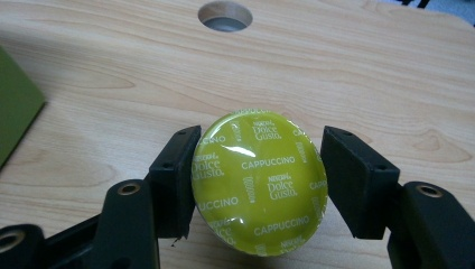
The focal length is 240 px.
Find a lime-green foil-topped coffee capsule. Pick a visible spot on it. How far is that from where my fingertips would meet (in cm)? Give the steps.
Where the fingertips would meet: pixel (256, 148), depth ≈ 11.2 cm
Lime-green foil-topped coffee capsule: pixel (259, 177), depth ≈ 7.6 cm
Ahead = object depth − fingertip depth = 7.6 − 11.2 = -3.6 cm
Right of the fingertips ≈ -0.2 cm
Down from the fingertips ≈ 0.7 cm
Distance = √(ahead² + right² + down²) = √((-3.6)² + (-0.2)² + 0.7²) = 3.7 cm
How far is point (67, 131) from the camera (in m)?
0.143
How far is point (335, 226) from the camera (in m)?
0.127
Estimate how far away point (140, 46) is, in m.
0.190
